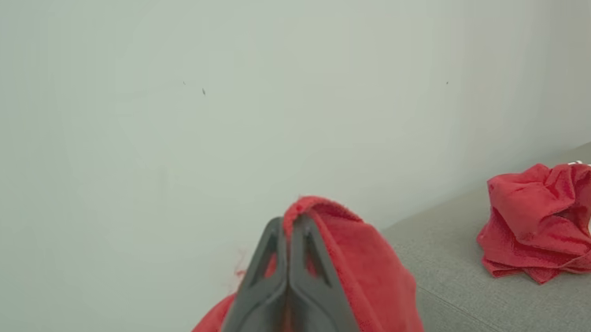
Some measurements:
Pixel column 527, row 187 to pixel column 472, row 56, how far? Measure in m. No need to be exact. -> About 0.51 meters.
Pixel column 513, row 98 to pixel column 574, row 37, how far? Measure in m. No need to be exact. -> About 0.32 meters.
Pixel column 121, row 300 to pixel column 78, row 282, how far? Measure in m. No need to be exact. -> About 0.07 meters.
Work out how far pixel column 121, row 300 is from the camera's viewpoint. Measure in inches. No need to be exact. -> About 22 inches.
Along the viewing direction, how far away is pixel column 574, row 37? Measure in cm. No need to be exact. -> About 113 centimeters.
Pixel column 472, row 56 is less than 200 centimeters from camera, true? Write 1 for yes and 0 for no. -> 1
